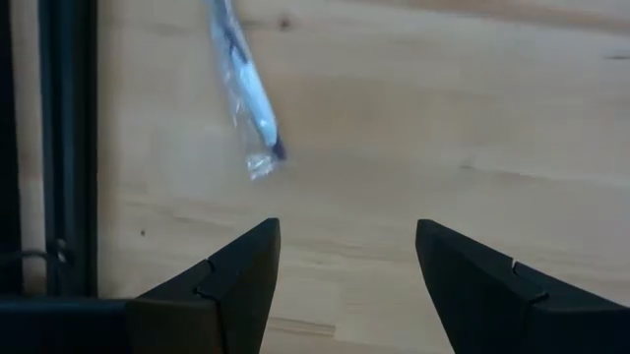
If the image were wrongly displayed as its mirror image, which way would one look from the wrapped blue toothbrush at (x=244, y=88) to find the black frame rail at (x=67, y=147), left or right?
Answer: Right
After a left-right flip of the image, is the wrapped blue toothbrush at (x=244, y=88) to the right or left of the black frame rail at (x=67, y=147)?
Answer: Left
